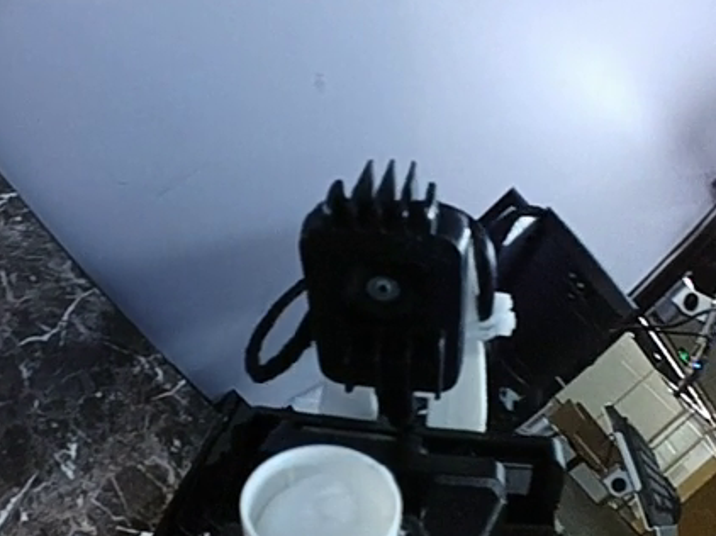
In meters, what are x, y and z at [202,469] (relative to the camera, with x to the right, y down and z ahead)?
(-0.170, 0.227, 0.611)

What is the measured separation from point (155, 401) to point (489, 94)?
1.853 ft

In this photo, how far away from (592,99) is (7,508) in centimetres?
79.3

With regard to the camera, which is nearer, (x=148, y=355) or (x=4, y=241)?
(x=4, y=241)

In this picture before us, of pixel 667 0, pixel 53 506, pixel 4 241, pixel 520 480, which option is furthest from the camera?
pixel 667 0

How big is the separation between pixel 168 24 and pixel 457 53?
1.269 ft

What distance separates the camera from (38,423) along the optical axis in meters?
0.467

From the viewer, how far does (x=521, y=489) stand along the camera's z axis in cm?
16.1

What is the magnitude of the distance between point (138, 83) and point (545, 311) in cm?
68.9

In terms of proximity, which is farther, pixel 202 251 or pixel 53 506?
pixel 202 251

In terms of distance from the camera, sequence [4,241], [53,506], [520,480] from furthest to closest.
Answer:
[4,241] > [53,506] > [520,480]

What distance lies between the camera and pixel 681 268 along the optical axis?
74.5 cm

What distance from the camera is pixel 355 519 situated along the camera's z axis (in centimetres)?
6.9

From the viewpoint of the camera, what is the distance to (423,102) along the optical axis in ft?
2.373

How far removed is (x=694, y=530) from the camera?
4.538 m

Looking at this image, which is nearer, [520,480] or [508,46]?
[520,480]

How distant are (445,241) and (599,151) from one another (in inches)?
27.22

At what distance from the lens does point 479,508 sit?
0.138 metres

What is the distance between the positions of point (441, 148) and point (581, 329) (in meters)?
0.552

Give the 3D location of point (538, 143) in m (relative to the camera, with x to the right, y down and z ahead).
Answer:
(0.239, -0.160, 0.729)

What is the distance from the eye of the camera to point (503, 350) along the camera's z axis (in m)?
0.219

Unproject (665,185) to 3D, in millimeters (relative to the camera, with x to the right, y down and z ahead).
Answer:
(432, -109, 733)

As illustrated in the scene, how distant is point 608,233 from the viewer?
751mm
